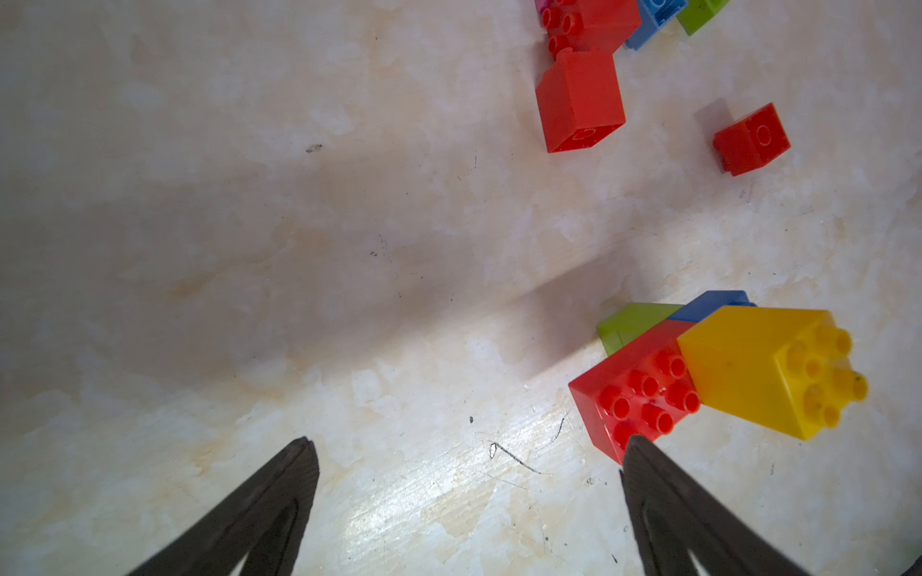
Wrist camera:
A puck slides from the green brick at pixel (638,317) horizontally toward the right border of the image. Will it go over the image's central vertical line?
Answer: no
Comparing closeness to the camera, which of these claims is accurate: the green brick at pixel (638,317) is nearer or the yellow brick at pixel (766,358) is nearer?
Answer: the yellow brick is nearer
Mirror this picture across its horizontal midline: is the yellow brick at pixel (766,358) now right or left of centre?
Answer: right
